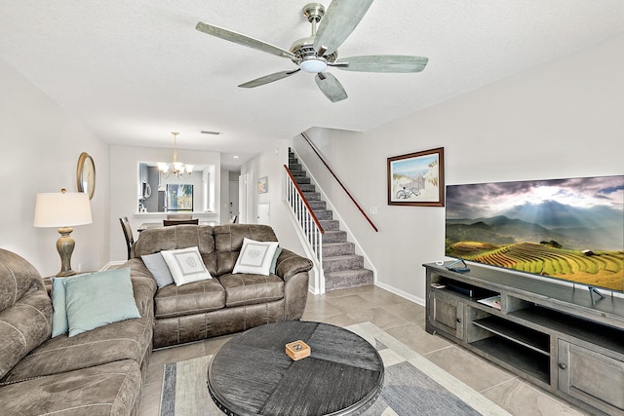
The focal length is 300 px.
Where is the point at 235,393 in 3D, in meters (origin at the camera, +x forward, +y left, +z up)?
(1.35, 0.35, -0.84)

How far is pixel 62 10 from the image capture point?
180 centimetres

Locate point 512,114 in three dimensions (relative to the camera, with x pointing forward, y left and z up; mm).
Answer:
(2770, -1857, 867)

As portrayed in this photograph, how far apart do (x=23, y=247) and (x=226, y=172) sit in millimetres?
7630

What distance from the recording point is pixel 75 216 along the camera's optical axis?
9.02 feet

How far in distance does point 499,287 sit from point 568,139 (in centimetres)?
131

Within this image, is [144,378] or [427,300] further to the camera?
[427,300]

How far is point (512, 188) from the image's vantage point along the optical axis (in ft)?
7.91

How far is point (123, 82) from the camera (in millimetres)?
2869

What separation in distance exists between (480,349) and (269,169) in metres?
5.07

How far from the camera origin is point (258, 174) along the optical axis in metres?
7.35

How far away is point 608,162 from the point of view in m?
2.15

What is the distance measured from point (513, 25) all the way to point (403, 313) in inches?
113

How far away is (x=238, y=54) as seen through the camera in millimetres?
2338

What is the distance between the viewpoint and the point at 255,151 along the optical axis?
6.90 metres

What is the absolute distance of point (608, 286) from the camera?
1.88 m

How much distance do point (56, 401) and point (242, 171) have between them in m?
8.41

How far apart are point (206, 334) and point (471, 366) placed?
2262mm

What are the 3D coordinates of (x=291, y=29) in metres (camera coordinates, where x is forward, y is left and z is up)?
(1.99, 0.14, 1.19)

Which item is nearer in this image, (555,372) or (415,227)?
(555,372)

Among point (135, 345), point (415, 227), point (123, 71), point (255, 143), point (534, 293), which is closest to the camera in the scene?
point (135, 345)

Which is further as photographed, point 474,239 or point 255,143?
point 255,143

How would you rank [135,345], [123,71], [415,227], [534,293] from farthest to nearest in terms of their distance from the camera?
[415,227] > [123,71] > [534,293] > [135,345]
